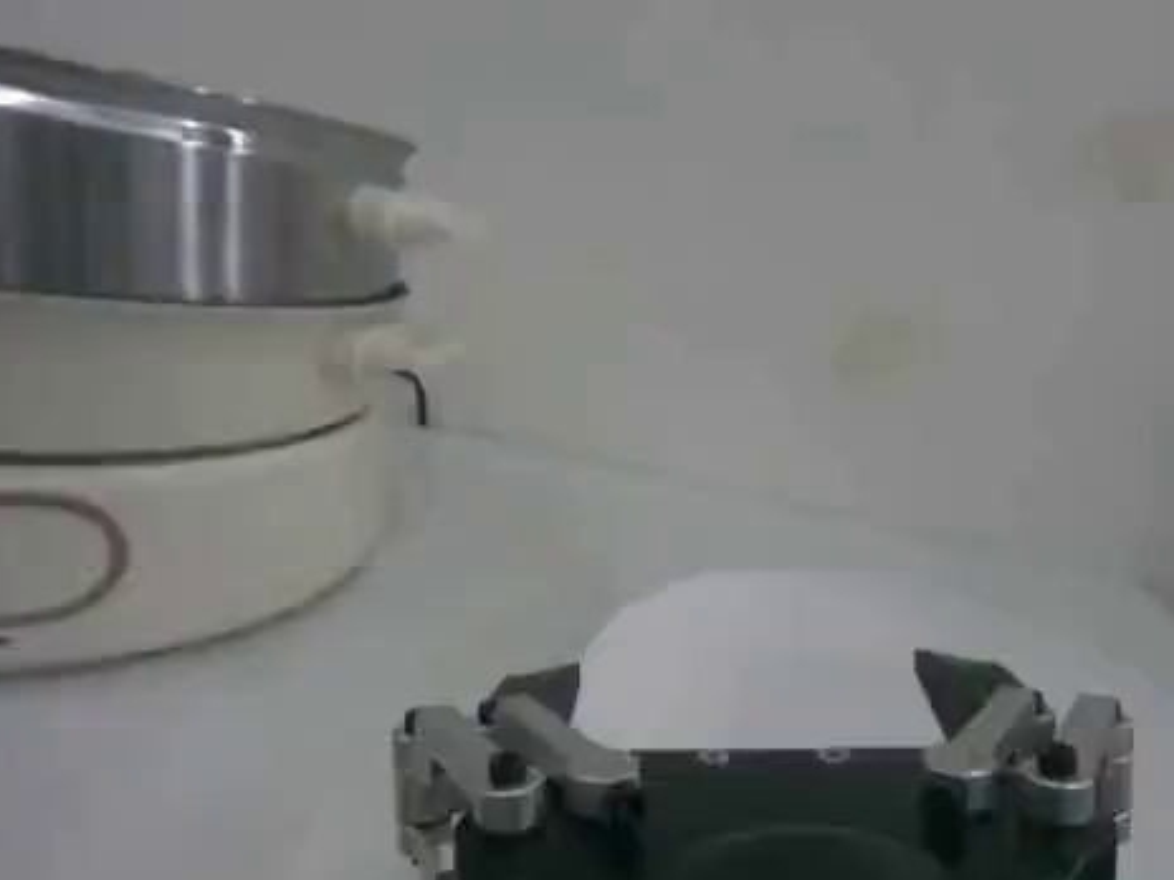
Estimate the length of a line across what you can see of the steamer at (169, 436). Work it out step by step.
Real size ≈ 21.8 cm
Edge pixels: (169, 82), (169, 651)
Apparent size = 651 − 82 = 569 px
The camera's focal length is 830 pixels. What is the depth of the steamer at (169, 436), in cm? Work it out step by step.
Depth = focal length × real size / apparent size = 830 × 21.8 / 569 = 31.8 cm
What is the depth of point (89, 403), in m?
0.29
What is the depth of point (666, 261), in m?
0.65
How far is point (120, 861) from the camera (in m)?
0.25
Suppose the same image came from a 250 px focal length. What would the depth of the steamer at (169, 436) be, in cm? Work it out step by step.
Depth = focal length × real size / apparent size = 250 × 21.8 / 569 = 9.6 cm
